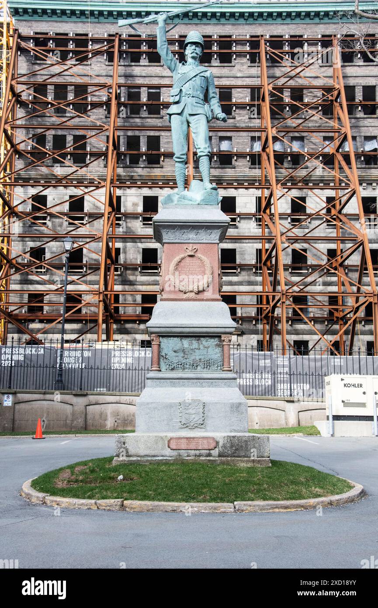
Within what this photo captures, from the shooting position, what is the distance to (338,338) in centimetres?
3912

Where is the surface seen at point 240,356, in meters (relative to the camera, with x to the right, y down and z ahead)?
(2.22, 2.27, 24.52)

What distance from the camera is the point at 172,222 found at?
1114 cm

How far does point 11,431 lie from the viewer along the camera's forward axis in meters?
22.0

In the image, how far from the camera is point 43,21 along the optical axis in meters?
43.5

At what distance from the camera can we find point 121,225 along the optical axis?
41.9m

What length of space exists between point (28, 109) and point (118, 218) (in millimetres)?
10619

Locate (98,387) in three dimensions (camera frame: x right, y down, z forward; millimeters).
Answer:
(-3822, 3536, 24078)

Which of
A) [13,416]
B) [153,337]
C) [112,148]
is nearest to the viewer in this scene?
[153,337]

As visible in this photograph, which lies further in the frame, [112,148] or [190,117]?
[112,148]

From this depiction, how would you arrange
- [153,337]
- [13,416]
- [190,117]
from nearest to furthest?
[153,337], [190,117], [13,416]

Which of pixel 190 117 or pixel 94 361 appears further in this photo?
pixel 94 361

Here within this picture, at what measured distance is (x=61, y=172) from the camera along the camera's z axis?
4244cm

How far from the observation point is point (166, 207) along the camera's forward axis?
37.9ft

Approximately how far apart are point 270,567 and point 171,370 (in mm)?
5472

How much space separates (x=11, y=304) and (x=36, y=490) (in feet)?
87.5

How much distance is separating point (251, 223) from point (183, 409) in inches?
1315

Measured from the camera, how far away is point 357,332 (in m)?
40.1

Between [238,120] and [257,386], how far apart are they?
2587 cm

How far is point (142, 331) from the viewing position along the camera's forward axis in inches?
1556

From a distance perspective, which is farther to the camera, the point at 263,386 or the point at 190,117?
the point at 263,386

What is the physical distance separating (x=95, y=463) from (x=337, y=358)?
1786 cm

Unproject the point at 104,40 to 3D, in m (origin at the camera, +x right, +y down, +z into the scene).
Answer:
(-6.47, -20.15, 43.69)
